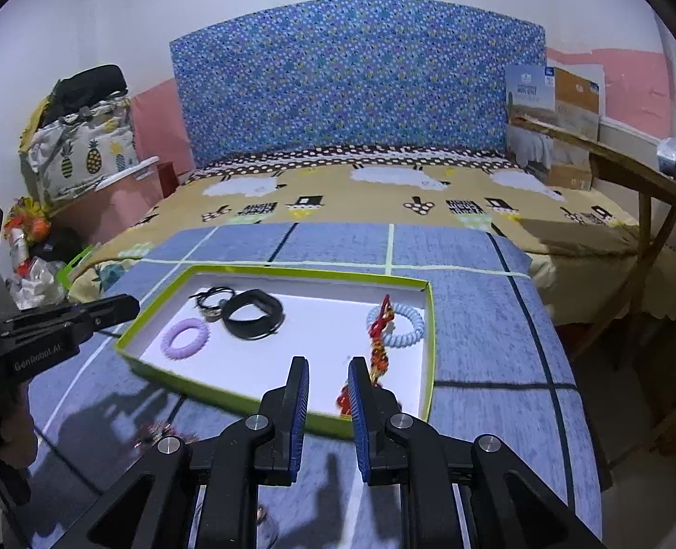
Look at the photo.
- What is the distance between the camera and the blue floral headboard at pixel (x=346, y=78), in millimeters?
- 1141 mm
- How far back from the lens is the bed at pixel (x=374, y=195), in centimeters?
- 79.8 cm
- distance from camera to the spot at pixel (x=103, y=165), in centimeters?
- 77.5 cm
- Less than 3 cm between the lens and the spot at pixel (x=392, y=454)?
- No
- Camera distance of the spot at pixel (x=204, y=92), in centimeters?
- 118.7 cm
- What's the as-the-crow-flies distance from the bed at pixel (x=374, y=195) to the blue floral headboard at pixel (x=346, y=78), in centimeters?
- 78.9 cm
